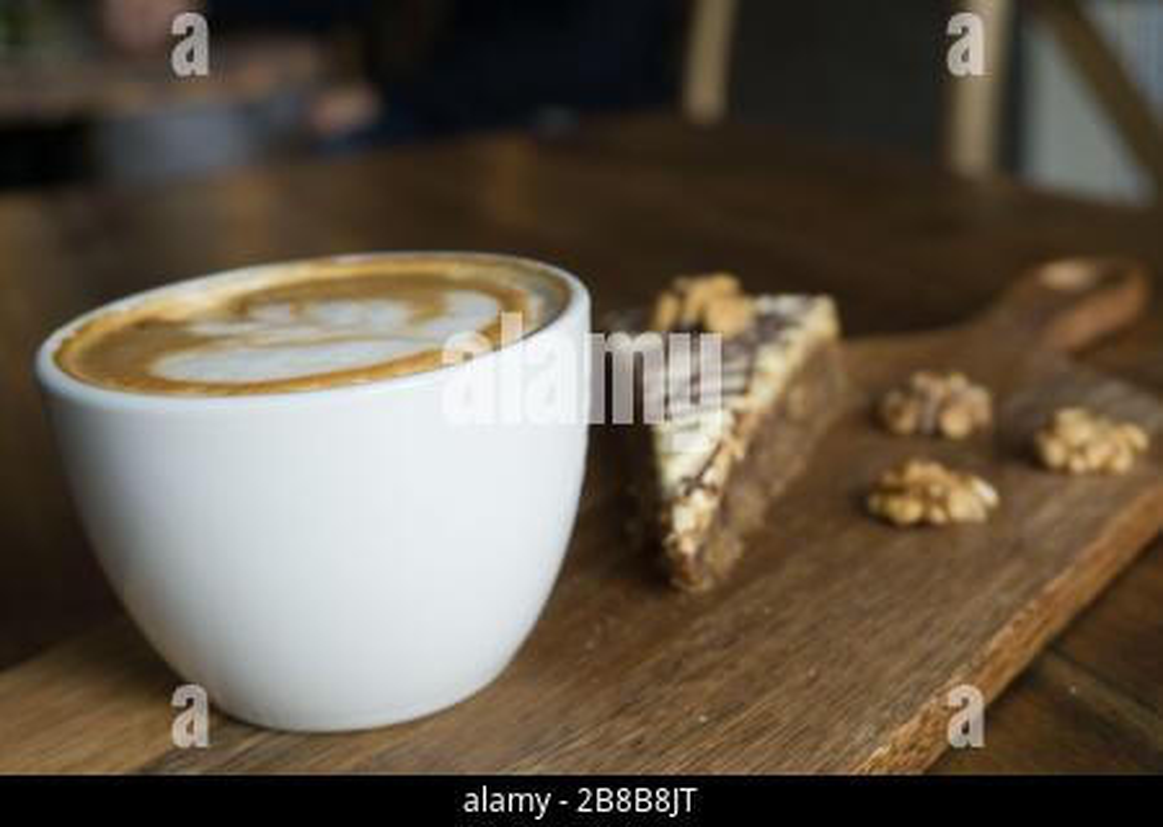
### The cup rim at <288, 396> and the slice of cake at <732, 422>: distance? Roughly is fine. Say it as you would aloud.
Fourteen centimetres

### Can you tell how far the walnut half at <931, 494> is from the camera? Roughly is fine. Say it as you would aloud.
Forty-six centimetres

### Please report the distance between the lens and the cup base at <365, 714>. Roughly is fine. Say it as you would aloud.
Thirty-nine centimetres

### Please estimate how far the white ceramic cup at <326, 528> lies from the walnut half at <931, 494>. Roughly is fine. Say it as you would aloud.
Fifteen centimetres

### Looking at this photo, is the cappuccino at <308, 326> or the spot at pixel <779, 487> farther from where the picture was taken?
The spot at pixel <779, 487>

### how far away is the spot at pixel <660, 481> from the camera in this shot
Roughly is fine. Say it as you would aloud.
Forty-four centimetres

### Estimate the distance that separates the spot at pixel <293, 523> and the cappuccino at <308, 326>. Roughly is fine. Say it as you would aloud.
Six centimetres

### depth of the cup rim at <288, 396>
Roughly is fine. Say it as you would aloud.
Thirty-six centimetres

